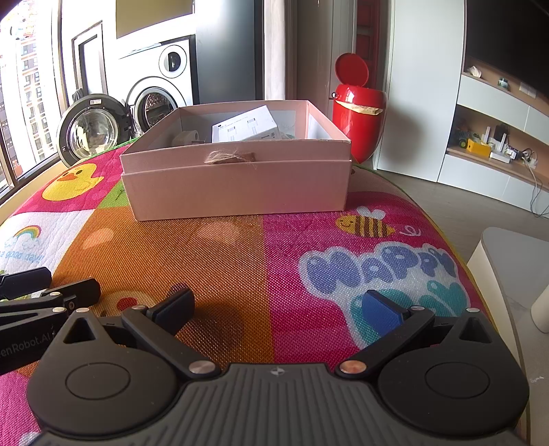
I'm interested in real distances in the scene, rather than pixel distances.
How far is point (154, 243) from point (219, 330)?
0.103 m

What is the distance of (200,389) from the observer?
0.048 m

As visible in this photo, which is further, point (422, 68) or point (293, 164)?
point (422, 68)

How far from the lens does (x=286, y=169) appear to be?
0.665ft

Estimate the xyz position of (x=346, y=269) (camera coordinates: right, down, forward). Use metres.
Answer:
(0.048, 0.027, 0.176)

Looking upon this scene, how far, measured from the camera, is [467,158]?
1.282m

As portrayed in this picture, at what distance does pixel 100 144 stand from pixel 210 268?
1.691 meters

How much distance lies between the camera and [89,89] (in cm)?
130.7

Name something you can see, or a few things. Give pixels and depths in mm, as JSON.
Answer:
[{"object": "red lidded bin", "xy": [357, 106], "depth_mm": 975}]

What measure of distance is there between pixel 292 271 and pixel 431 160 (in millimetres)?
1616

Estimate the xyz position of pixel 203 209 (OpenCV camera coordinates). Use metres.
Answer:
(-0.065, -0.020, 0.219)

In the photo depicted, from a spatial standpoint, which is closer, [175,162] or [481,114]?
[175,162]

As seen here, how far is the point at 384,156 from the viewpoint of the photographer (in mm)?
1487

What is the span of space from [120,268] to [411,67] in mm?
1600

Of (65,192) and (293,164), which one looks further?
(65,192)

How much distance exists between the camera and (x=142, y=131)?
53.33 inches

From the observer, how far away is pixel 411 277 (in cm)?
16.7

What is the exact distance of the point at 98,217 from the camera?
0.744 ft
